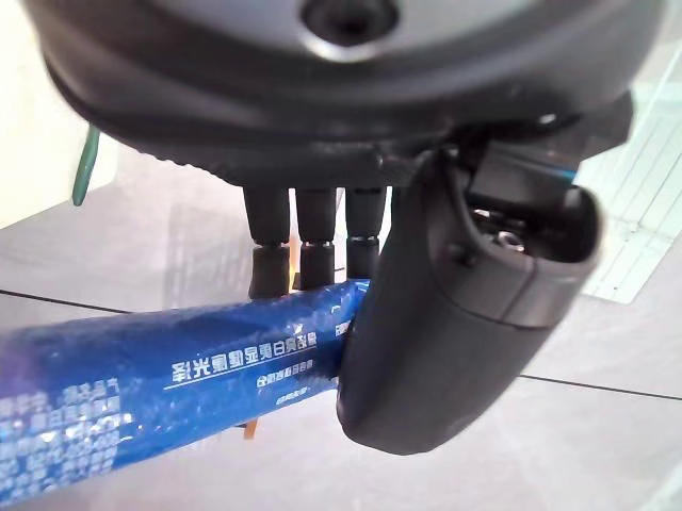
A string stretched from the spot at (616, 425) to the spot at (293, 467) would measure 73 cm.
Measured from the camera, the closer of the spot at (293, 467) and the spot at (91, 358) is the spot at (91, 358).
The z-distance from the camera to the spot at (616, 425) is 72 cm.
The distance from the camera to the spot at (380, 319) is 6 cm.
The camera is separated from the spot at (595, 368) by 66 cm.
